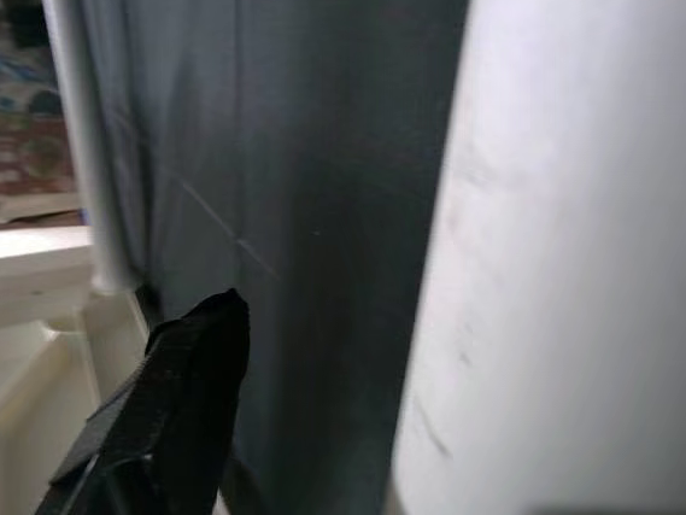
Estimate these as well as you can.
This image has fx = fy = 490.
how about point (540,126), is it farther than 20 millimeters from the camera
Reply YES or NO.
YES
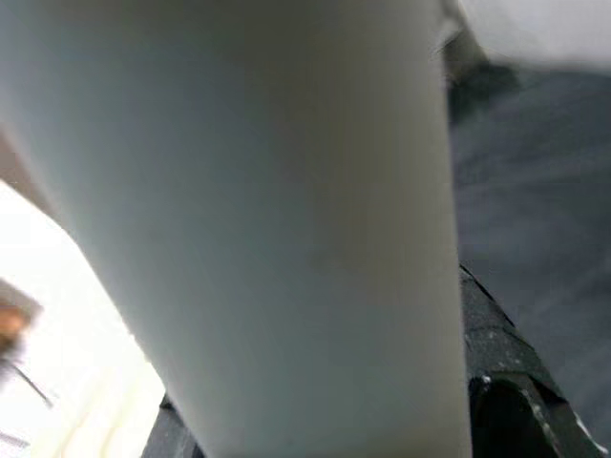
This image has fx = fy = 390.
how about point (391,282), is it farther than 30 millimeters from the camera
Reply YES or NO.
YES
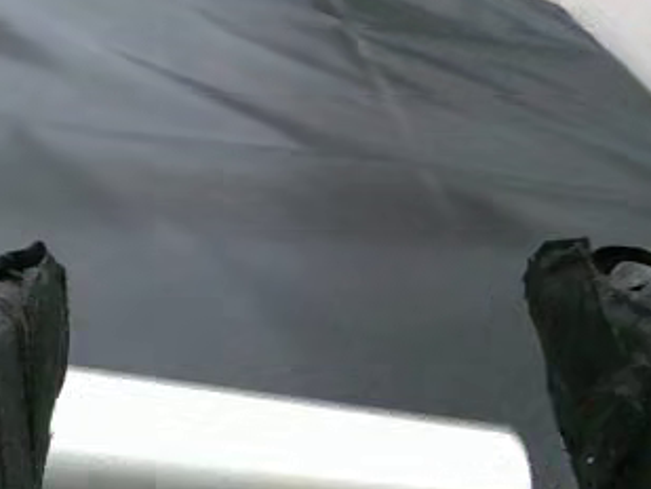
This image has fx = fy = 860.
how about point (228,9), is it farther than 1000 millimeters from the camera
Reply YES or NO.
NO
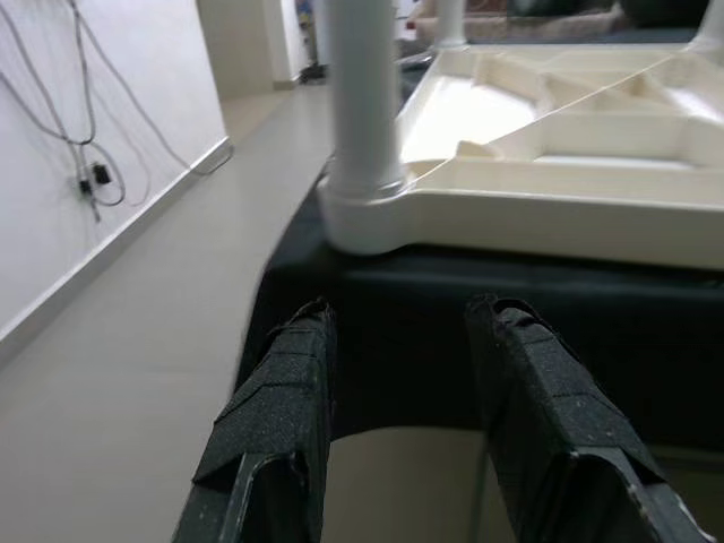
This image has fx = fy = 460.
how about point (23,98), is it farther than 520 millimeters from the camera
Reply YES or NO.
YES
